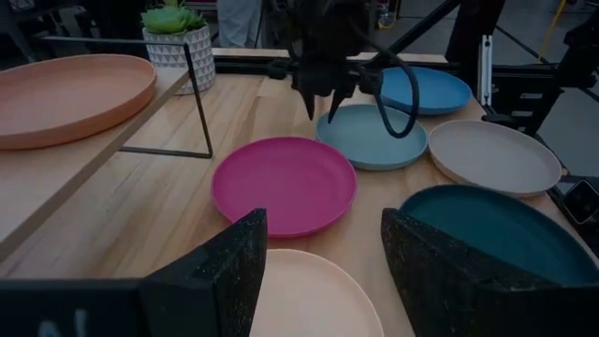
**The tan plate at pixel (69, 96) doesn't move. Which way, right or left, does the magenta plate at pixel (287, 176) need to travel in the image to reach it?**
left

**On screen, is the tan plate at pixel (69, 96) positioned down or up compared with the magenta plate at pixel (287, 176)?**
up

